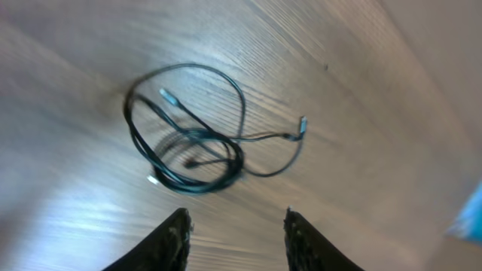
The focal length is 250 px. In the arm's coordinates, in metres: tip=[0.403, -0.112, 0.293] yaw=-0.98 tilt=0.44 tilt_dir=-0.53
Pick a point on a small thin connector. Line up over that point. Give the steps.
Small thin connector: pixel (166, 94)
Going straight down, the gripper lands at: (163, 108)
Offset right in the image ≈ 0.007 m
Offset up in the image ≈ 0.021 m
Image right, in the arm's axes = (cos(yaw), sin(yaw)) = (cos(-0.98), sin(-0.98)) = (0.557, -0.830)
Image up, in the arm's axes = (-sin(yaw), cos(yaw)) = (0.830, 0.557)
Move = offset right × image right + offset up × image up = 0.007 × (0.557, -0.830) + 0.021 × (0.830, 0.557) = (0.021, 0.006) m
Goal = tip + move = (0.403, -0.112) + (0.021, 0.006) = (0.424, -0.106) m
Distance to move = √(0.021² + 0.006²) = 0.022 m
Lined up before moving (within 0.02 m)? 0.022 ≥ 0.02, so no
